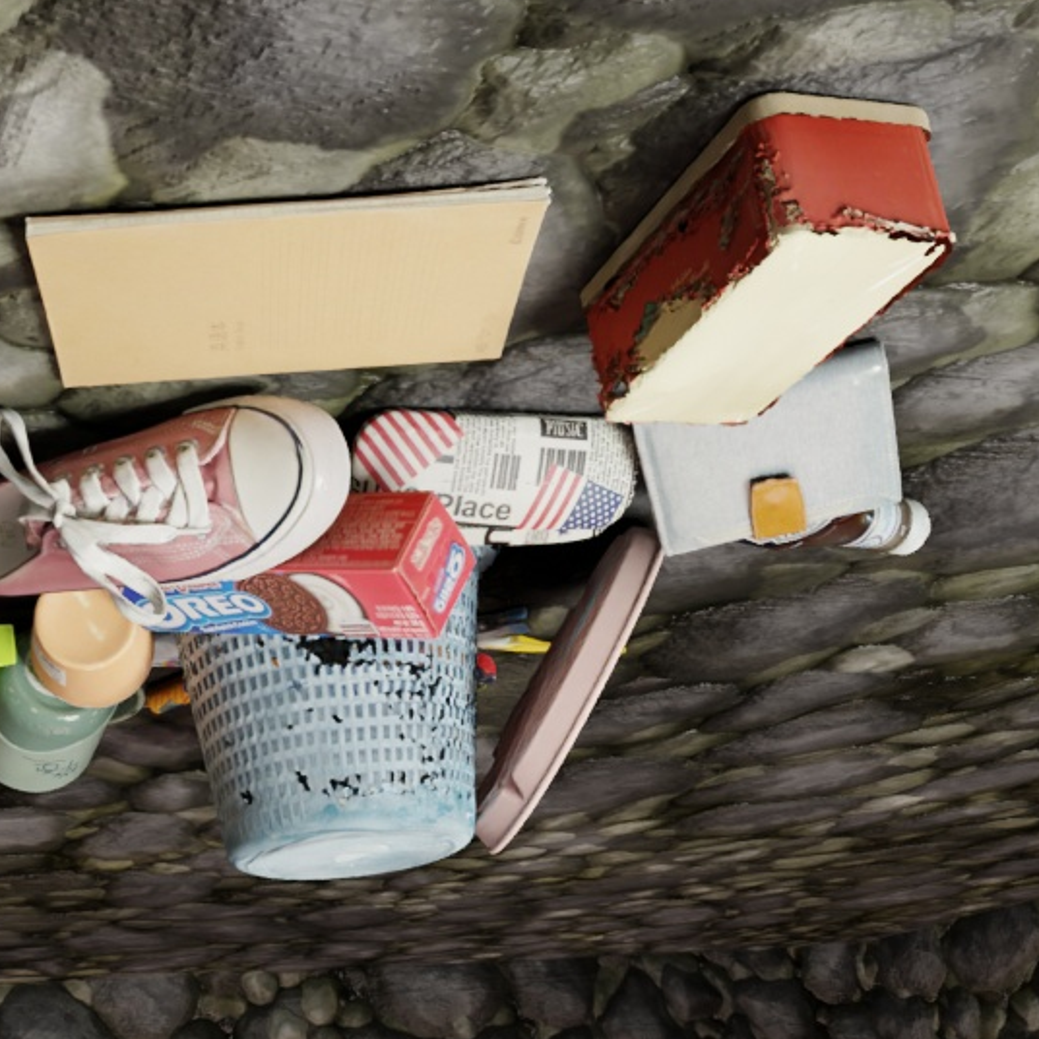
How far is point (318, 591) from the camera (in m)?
0.916
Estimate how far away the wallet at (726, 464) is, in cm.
93.5
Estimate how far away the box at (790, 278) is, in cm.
75.1
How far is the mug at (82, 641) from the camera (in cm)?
106.3
